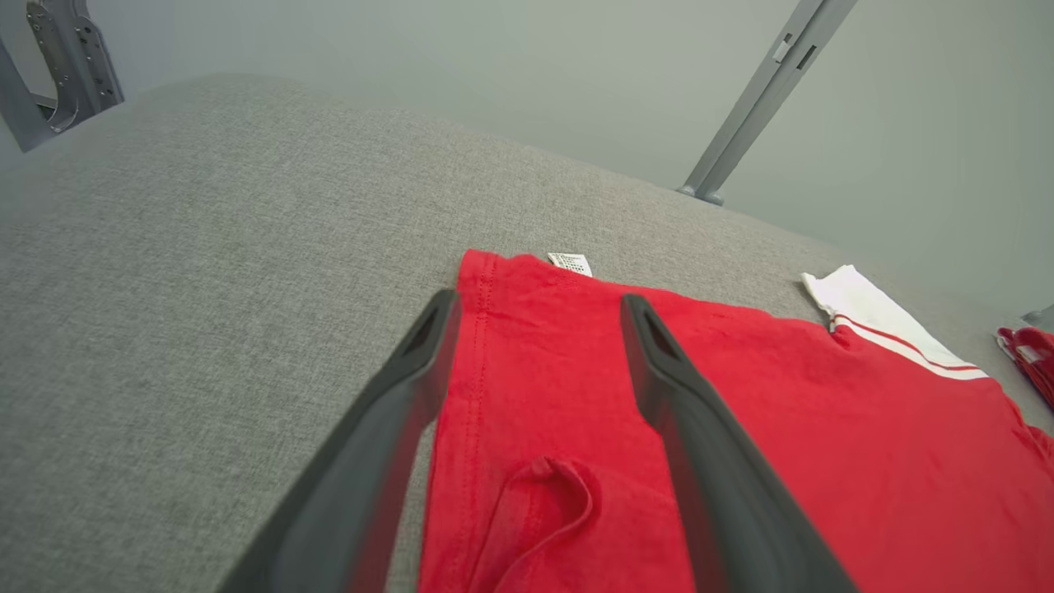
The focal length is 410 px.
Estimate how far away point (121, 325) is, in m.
0.149
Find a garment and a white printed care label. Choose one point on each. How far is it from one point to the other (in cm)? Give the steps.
Garment: pixel (906, 454), depth ~ 22.2 cm
White printed care label: pixel (572, 262), depth ~ 24.4 cm
Gap across the image ~ 22.0 cm
Depth gap = 24.4 - 22.2 = 2.2 cm
Total distance = sqrt(gap across the image**2 + depth gap**2) = sqrt(22.0**2 + 2.2**2) = 22.1 cm
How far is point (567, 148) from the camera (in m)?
0.623
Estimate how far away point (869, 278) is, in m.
0.351
